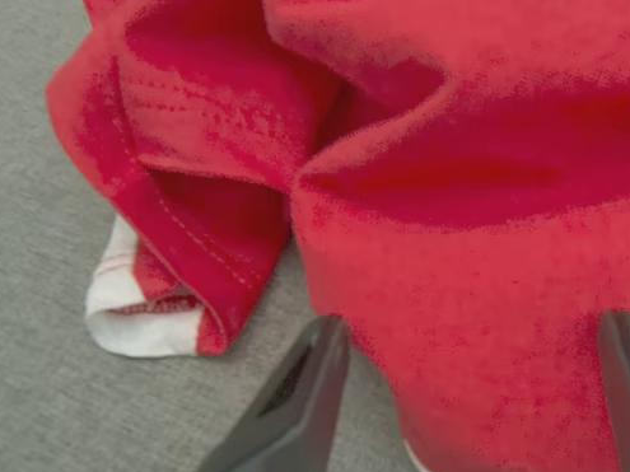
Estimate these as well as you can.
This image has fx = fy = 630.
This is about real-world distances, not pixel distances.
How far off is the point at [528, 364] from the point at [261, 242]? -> 7.7 centimeters
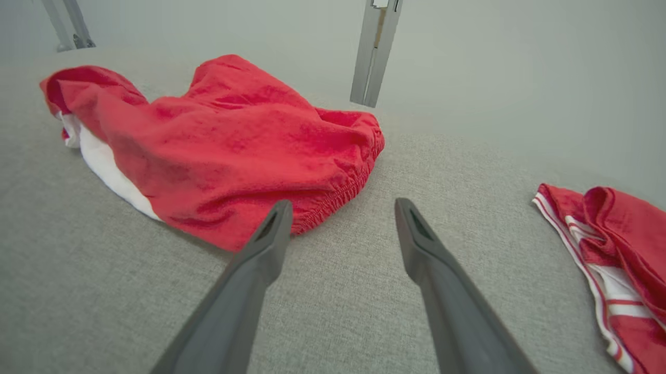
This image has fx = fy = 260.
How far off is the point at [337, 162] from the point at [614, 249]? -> 23.5 centimeters
